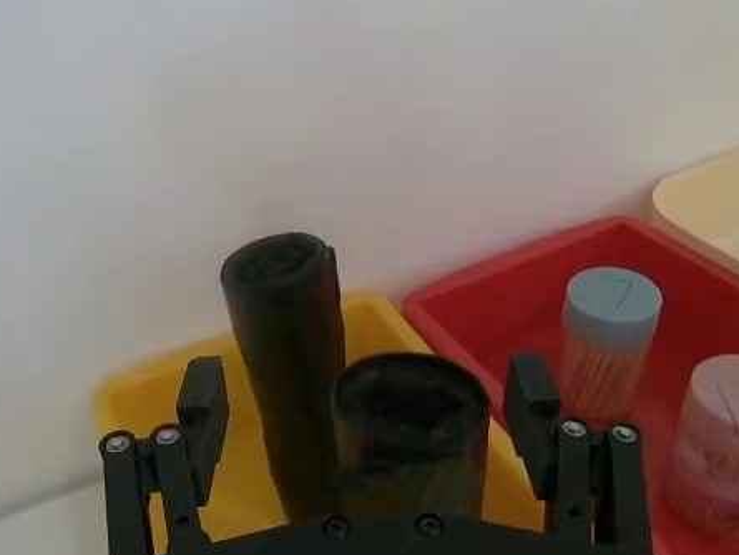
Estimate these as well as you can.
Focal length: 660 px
[request] depth from camera for the surface at (0, 4)
[reply] About 25 centimeters.
[request] depth from camera for the surface at (327, 235)
[reply] About 38 centimeters.
[request] depth from camera for the surface at (724, 344)
[reply] About 41 centimeters.
[request] depth from camera for the surface at (489, 34)
[reply] About 37 centimeters.
[request] depth from camera for the surface at (693, 58)
[reply] About 46 centimeters.
[request] depth from camera for the surface at (655, 95)
[reply] About 46 centimeters.
[request] Along the viewing direction, how far away is the surface at (359, 158)?
[reply] About 37 centimeters.
[request] Checking: how far is the surface at (489, 34) from the surface at (724, 344)?
[reply] About 24 centimeters.
